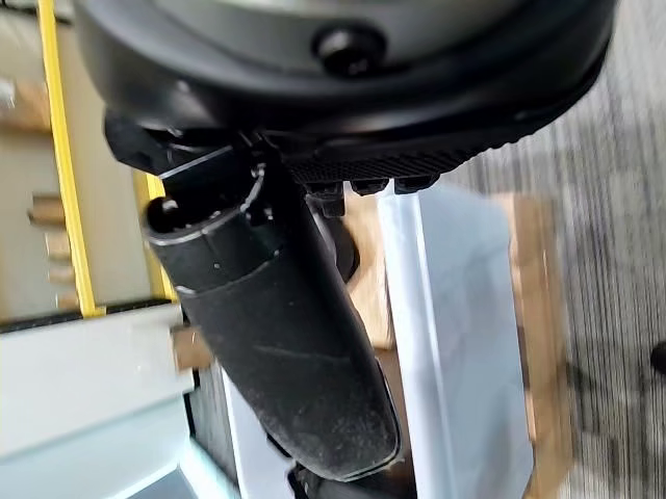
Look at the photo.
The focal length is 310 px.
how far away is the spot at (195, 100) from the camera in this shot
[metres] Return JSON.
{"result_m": 0.048}
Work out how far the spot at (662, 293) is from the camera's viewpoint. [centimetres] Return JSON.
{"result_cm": 42.9}
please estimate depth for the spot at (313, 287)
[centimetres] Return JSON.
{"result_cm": 6.3}
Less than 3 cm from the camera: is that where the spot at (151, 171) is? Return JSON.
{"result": false}
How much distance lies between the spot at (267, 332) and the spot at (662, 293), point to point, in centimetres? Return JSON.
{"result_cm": 60.0}
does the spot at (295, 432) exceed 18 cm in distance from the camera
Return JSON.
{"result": false}
